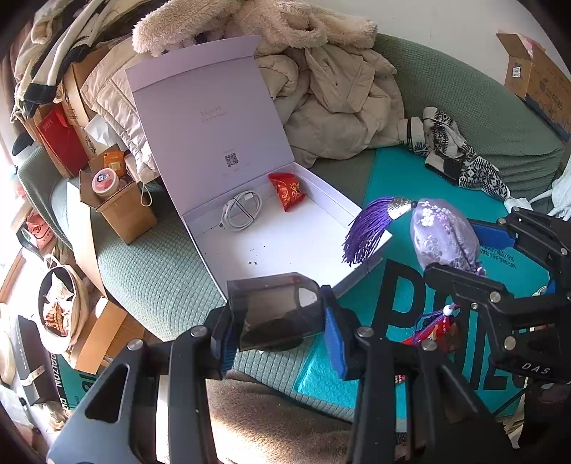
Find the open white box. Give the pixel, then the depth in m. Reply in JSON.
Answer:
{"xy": [321, 250], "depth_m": 0.397}

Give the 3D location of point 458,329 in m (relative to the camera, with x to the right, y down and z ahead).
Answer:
(0.299, 0.167, 0.257)

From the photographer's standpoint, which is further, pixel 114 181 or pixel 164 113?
pixel 114 181

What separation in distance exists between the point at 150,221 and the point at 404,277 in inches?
21.31

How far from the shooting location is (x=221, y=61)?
1.109ft

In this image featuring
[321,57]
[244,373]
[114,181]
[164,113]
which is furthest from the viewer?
[321,57]

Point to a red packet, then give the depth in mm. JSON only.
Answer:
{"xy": [288, 191], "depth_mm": 445}

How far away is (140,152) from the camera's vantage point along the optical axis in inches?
14.86

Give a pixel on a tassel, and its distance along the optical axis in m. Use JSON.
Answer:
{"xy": [366, 230], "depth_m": 0.174}

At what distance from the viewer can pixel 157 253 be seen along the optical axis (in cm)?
40.5

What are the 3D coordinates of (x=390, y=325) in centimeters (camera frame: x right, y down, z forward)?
(17.4, 15.3, 30.3)

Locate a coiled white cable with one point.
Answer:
[243, 211]

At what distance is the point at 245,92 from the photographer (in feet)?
1.25

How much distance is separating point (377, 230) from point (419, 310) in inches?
10.16

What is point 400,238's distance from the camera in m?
0.41

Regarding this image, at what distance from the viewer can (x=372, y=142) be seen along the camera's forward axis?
0.60 meters

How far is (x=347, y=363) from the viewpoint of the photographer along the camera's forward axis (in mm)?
64

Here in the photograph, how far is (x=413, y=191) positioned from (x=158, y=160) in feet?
1.93

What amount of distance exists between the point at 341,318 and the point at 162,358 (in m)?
0.07

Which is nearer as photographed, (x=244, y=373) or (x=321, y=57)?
(x=244, y=373)

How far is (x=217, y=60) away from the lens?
1.079 feet

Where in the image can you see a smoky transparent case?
(277, 309)
